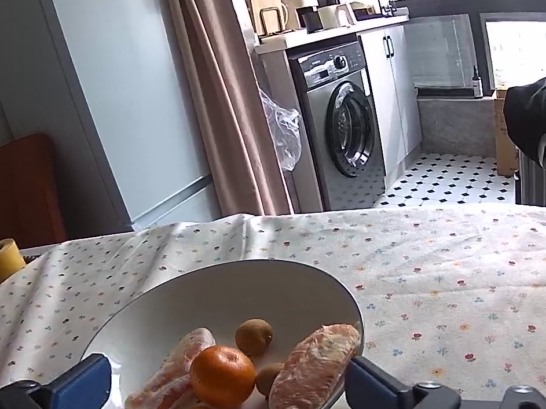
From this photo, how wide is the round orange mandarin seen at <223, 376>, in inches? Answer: 1.7 inches
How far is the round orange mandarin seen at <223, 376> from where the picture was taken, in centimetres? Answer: 26.4 centimetres
